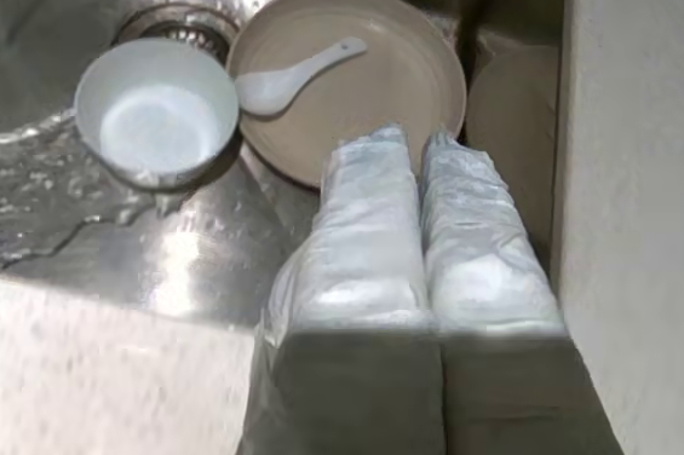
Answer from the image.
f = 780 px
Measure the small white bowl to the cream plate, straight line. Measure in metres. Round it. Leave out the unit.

0.20

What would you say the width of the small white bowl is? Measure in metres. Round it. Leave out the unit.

0.12

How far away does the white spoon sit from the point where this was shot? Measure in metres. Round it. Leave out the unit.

0.66

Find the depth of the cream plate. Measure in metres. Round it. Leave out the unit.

0.68

